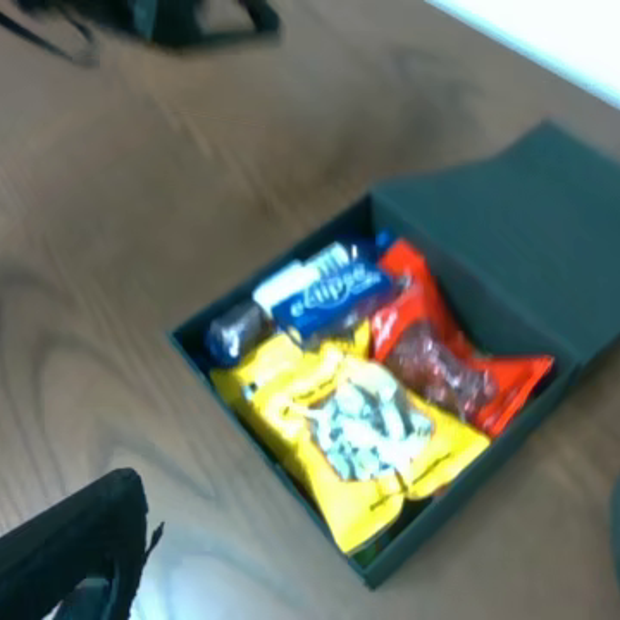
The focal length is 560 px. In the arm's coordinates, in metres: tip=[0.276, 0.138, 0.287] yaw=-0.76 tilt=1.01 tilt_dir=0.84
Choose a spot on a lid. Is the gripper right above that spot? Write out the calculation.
Lid: at (579, 241)
Going straight down, the gripper lands: below the picture
Gap right in the picture ≈ 0.158 m
Gap up in the picture ≈ 0.275 m
Picture right, in the arm's axes = (cos(yaw), sin(yaw)) = (cos(-0.76), sin(-0.76)) = (0.725, -0.689)
Picture up, in the arm's axes = (-sin(yaw), cos(yaw)) = (0.689, 0.725)
Move = gap right × picture right + gap up × picture up = 0.158 × (0.725, -0.689) + 0.275 × (0.689, 0.725) = (0.304, 0.091) m
Target = tip + move = (0.276, 0.138) + (0.304, 0.091) = (0.580, 0.229) m
Distance to move = √(0.304² + 0.091²) = 0.317 m
Lined up (within 0.02 m)? 0.317 ≥ 0.02, so no
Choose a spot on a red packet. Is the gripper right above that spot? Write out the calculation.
Red packet: at (481, 386)
Going straight down, the gripper lands: below the picture
Gap right in the picture ≈ 0.058 m
Gap up in the picture ≈ 0.127 m
Picture right, in the arm's axes = (cos(yaw), sin(yaw)) = (cos(-0.76), sin(-0.76)) = (0.725, -0.689)
Picture up, in the arm's axes = (-sin(yaw), cos(yaw)) = (0.689, 0.725)
Move = gap right × picture right + gap up × picture up = 0.058 × (0.725, -0.689) + 0.127 × (0.689, 0.725) = (0.130, 0.052) m
Target = tip + move = (0.276, 0.138) + (0.130, 0.052) = (0.406, 0.190) m
Distance to move = √(0.130² + 0.052²) = 0.140 m
Lined up (within 0.02 m)? 0.140 ≥ 0.02, so no
